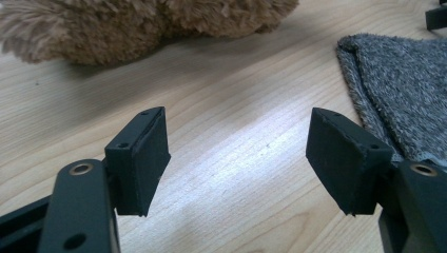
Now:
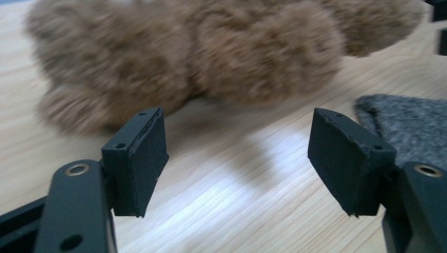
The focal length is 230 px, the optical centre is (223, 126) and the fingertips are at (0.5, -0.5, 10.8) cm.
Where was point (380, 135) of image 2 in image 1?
[359, 71]
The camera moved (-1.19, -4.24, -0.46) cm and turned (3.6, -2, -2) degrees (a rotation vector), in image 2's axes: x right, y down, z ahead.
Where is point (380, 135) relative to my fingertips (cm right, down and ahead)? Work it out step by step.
Same point in image 1: (359, 71)
Lens distortion: small
With the camera's turn undone = (359, 71) rotated by (-3.6, 2, 2) degrees = (370, 90)
Shift in y = 90 - 135 = -45 px
Pixels from centre = 90 - 126 = -36 px
Depth = (focal length * move down - pixels from centre * move ahead) / shift = (230 * (-4.24) - (-36) * (-0.46)) / (-45) = (-975.2 - 16.56) / (-45) = -991.76 / (-45) = 22.0 cm
Right of the camera ≈ 15.2 cm
Down from the camera ≈ 0.8 cm
Offset = (right, down, depth) - fingertips = (15.2, 0.8, 22.0) - (0.5, -0.5, 10.8) = (14.7, 1.3, 11.2) cm
Between the fingers? no
